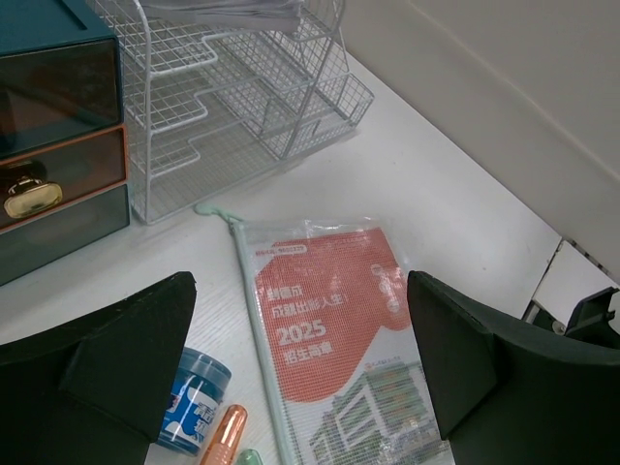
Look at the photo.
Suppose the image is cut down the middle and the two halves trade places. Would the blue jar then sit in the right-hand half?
yes

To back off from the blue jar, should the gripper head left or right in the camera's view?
right

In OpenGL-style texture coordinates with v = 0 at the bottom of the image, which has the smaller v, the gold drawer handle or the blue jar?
the blue jar

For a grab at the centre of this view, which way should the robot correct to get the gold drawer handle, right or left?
left

